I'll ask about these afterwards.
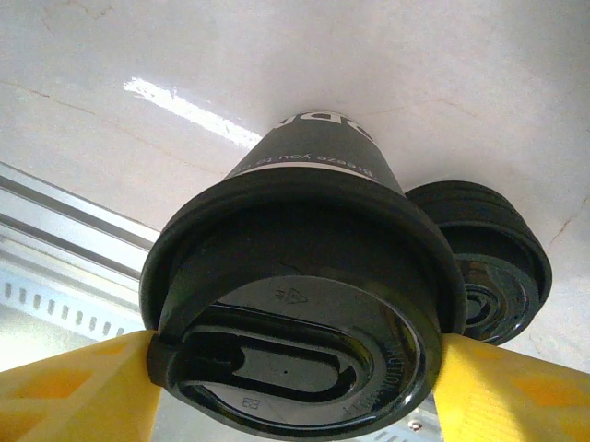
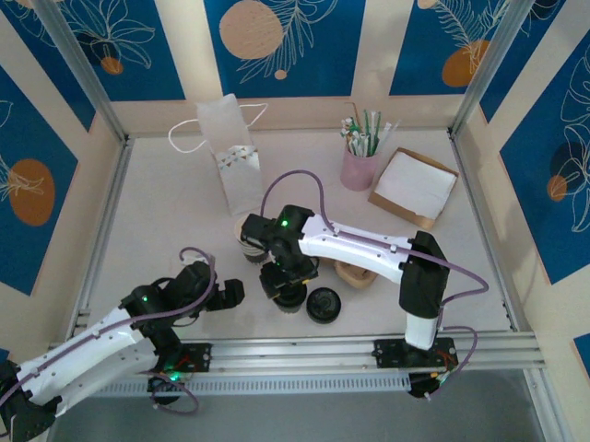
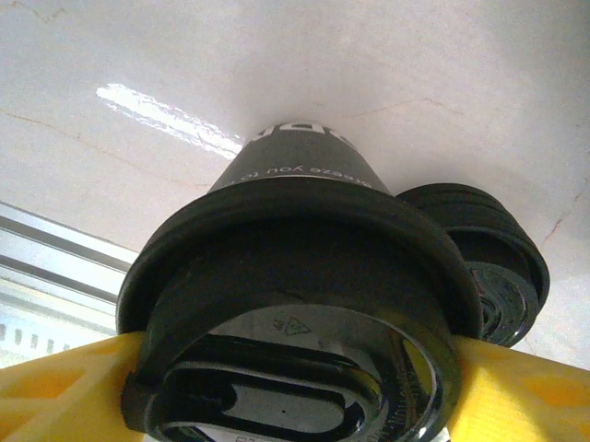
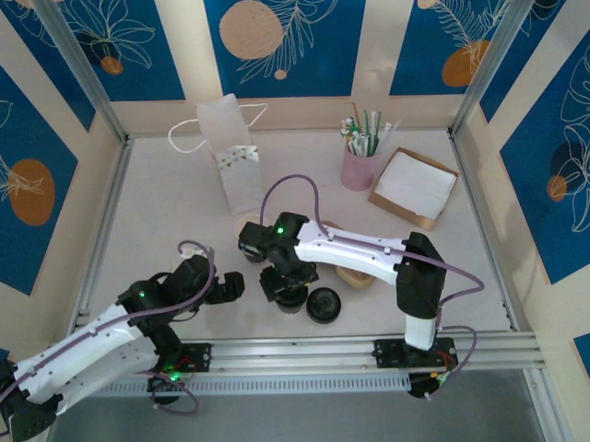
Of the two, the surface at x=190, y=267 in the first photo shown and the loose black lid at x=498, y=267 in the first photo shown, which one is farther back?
The loose black lid at x=498, y=267 in the first photo shown
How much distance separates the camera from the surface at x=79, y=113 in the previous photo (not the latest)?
171 millimeters
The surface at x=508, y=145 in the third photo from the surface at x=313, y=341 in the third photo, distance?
151 millimeters
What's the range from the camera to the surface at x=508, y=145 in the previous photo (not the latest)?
172 millimeters
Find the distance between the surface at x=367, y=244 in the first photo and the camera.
81 millimeters
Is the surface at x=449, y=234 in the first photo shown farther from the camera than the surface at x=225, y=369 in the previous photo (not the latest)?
Yes
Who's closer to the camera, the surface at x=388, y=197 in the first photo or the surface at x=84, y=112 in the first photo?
The surface at x=388, y=197 in the first photo
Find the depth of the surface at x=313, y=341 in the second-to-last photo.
76 millimeters
